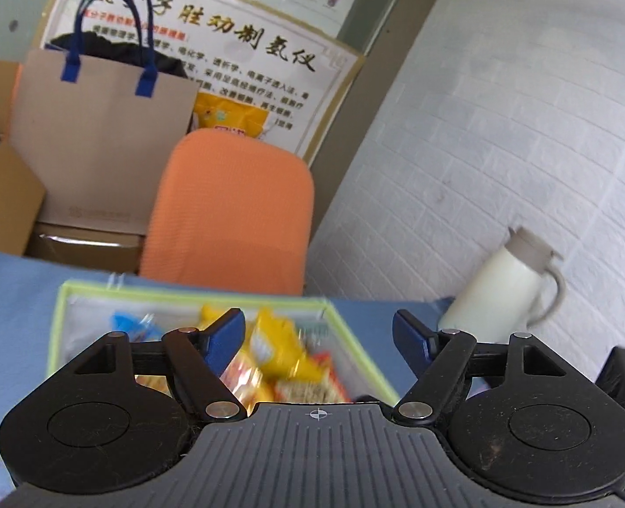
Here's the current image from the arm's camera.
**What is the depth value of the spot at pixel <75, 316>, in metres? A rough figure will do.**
0.23 m

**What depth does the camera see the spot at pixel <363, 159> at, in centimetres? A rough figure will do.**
107 cm

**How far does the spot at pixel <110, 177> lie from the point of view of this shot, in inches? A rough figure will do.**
24 in

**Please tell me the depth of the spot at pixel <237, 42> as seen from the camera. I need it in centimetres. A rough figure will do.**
75 cm

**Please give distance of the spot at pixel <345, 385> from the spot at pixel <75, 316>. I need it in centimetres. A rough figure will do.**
27 cm

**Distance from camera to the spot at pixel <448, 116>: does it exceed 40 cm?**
Yes

